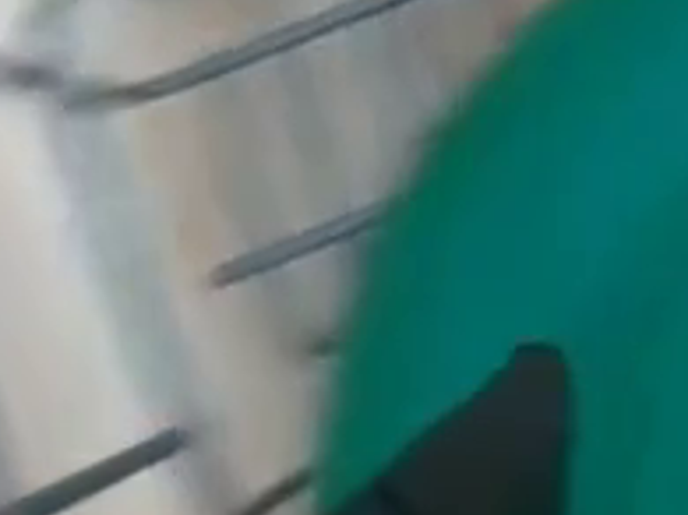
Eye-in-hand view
What distance is there between point (x=111, y=22) and point (x=51, y=350), in centimeters? Just the number. 7.3
What's the range from the camera to point (x=216, y=132), in centimeters? Just the number. 26.0
Which of point (x=111, y=22) and point (x=474, y=188) is at the greater distance from the camera? point (x=111, y=22)
What depth would a depth sensor at the camera report for point (x=209, y=481), in centimeters? Just the number. 26.3
